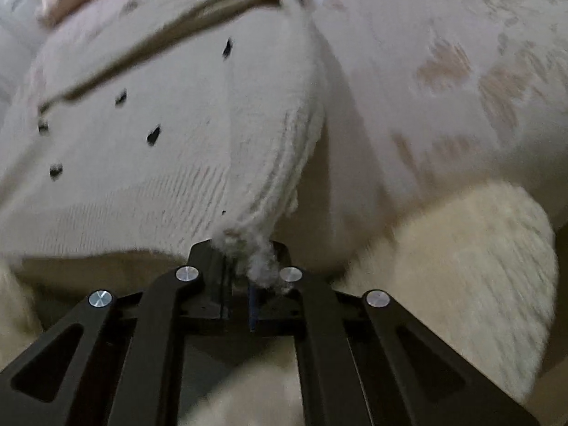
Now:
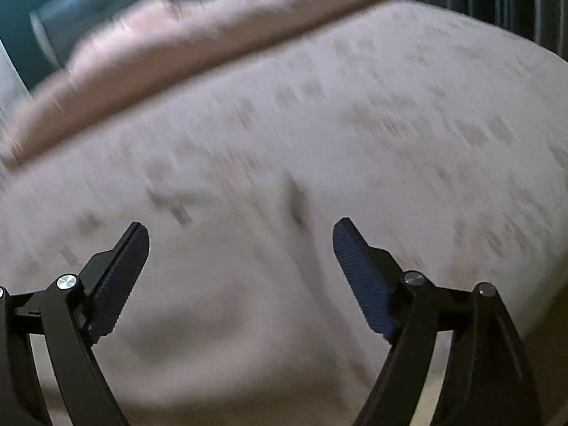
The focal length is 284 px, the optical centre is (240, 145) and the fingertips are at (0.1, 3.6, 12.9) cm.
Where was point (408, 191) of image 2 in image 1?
[449, 0]
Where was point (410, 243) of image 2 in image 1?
[450, 35]
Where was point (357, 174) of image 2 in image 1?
out of view
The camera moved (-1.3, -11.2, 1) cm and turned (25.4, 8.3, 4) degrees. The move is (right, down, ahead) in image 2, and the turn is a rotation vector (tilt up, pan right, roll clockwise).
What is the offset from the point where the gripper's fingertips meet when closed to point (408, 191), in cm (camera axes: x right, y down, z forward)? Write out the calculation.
Same point in image 1: (449, 0)
Lens distortion: too large to triangulate
Estimated depth ≈ 28.6 cm
Right of the camera ≈ 19.6 cm
Down from the camera ≈ 5.3 cm
From the fingertips = (right, down, depth) − fingertips = (19.6, 5.3, 28.6) − (0.1, 3.6, 12.9) = (19.5, 1.7, 15.7) cm
Between the fingers? no
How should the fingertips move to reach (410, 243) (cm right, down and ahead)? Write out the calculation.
Same point in image 1: (450, 35)
Lens distortion: too large to triangulate
Estimated depth ≈ 23.5 cm
Right of the camera ≈ 17.1 cm
Down from the camera ≈ 9.8 cm
From the fingertips = (right, down, depth) − fingertips = (17.1, 9.8, 23.5) − (0.1, 3.6, 12.9) = (17.0, 6.2, 10.6) cm
Between the fingers? no
